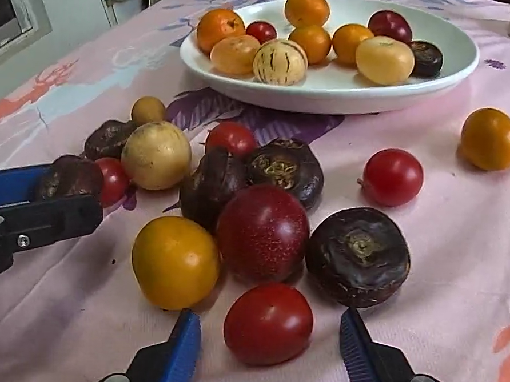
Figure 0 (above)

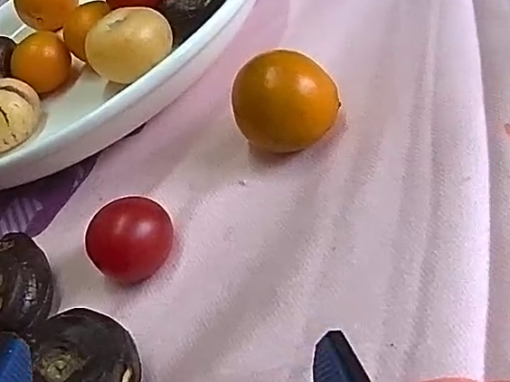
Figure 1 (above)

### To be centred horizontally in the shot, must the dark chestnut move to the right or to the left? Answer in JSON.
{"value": "right"}

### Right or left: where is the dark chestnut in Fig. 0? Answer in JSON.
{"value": "right"}

